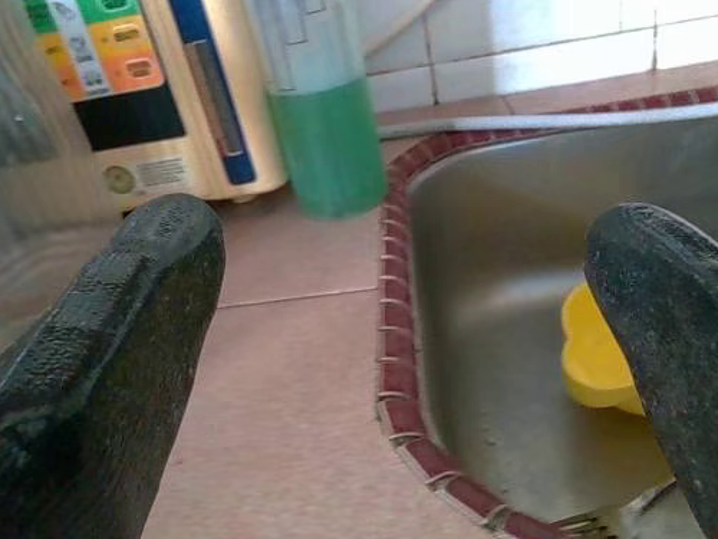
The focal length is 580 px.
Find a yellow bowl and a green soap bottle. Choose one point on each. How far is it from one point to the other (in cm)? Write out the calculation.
Yellow bowl: pixel (598, 352), depth ≈ 36.6 cm
Green soap bottle: pixel (316, 65), depth ≈ 31.4 cm
Difference across the image ≈ 24.5 cm
Depth difference = 36.6 - 31.4 = 5.2 cm
Total distance = sqrt(difference across the image^2 + depth difference^2) = sqrt(24.5^2 + 5.2^2) = 25.0 cm
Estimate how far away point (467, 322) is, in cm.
44.2
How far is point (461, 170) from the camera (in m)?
0.435
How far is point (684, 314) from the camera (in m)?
0.075
